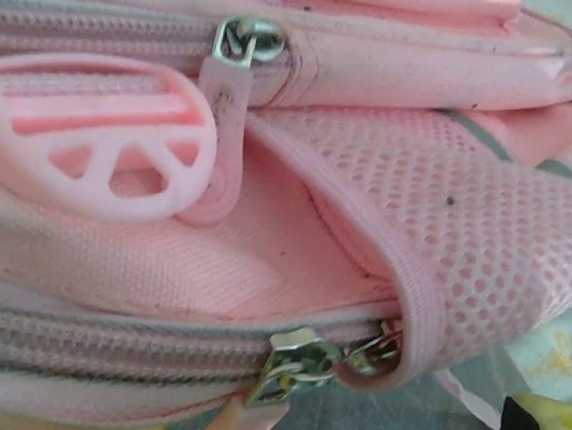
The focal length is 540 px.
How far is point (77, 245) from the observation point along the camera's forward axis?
7.0 centimetres

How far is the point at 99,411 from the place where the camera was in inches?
2.79

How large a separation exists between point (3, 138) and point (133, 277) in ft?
0.07

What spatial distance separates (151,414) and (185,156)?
0.120 ft

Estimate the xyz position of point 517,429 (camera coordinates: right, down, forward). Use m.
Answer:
(0.036, 0.034, 0.081)

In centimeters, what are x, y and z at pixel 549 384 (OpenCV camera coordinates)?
(27.0, 17.3, 52.7)

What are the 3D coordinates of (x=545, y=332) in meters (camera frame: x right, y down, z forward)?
(0.259, 0.117, 0.515)

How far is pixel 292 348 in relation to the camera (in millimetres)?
74

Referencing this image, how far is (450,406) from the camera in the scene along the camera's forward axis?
362 millimetres

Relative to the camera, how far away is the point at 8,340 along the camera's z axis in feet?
0.21

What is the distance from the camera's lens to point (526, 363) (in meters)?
0.53

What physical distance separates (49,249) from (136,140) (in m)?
0.02

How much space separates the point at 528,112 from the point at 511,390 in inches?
14.38

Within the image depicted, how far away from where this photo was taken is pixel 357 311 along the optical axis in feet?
0.26

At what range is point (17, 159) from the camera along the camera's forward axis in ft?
0.22

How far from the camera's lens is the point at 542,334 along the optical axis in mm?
517
